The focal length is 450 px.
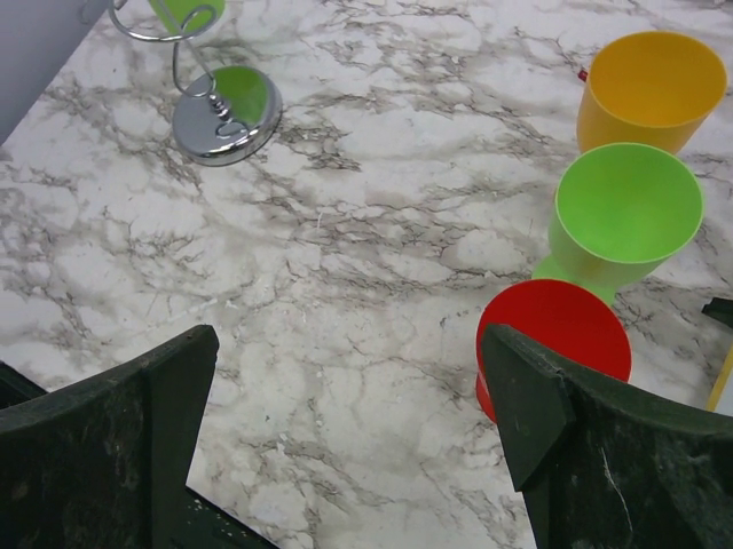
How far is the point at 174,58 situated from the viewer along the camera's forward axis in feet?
1.928

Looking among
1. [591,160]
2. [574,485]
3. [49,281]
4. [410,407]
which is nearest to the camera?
[574,485]

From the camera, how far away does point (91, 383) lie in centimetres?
9.4

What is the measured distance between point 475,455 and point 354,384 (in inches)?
4.97

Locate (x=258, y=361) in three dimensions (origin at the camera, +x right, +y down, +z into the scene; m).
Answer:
(-0.113, 0.087, 0.461)

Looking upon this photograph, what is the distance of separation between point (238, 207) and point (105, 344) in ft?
0.709

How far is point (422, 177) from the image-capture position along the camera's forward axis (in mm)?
496

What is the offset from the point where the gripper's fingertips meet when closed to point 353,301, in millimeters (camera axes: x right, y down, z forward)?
(-9, 7, 314)

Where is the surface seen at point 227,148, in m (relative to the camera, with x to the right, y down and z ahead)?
(-0.172, -0.156, 0.546)

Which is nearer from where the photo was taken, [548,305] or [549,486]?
[549,486]

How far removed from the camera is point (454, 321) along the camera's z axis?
43.5 cm

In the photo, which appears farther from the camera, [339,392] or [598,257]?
[339,392]

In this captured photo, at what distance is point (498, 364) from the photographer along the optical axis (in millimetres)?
131

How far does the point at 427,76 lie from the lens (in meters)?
0.544

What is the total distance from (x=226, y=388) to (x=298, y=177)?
0.817 ft

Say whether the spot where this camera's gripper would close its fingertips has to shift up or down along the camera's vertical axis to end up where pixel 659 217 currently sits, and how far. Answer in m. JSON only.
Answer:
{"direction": "up", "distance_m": 0.057}

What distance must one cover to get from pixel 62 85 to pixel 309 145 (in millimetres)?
440

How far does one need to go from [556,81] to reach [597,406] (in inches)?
20.42

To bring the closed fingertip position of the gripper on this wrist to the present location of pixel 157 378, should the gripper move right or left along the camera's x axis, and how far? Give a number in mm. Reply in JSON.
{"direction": "left", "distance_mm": 43}

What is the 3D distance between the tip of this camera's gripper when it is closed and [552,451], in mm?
74

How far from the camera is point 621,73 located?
318 mm

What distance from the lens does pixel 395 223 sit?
483 millimetres

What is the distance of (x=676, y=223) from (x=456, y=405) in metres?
0.229

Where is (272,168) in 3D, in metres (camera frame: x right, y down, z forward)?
(-0.117, -0.130, 0.543)

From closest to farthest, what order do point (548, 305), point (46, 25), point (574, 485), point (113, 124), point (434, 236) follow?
1. point (574, 485)
2. point (548, 305)
3. point (434, 236)
4. point (113, 124)
5. point (46, 25)

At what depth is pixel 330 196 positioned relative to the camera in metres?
0.512

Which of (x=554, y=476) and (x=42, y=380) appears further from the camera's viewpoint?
(x=42, y=380)
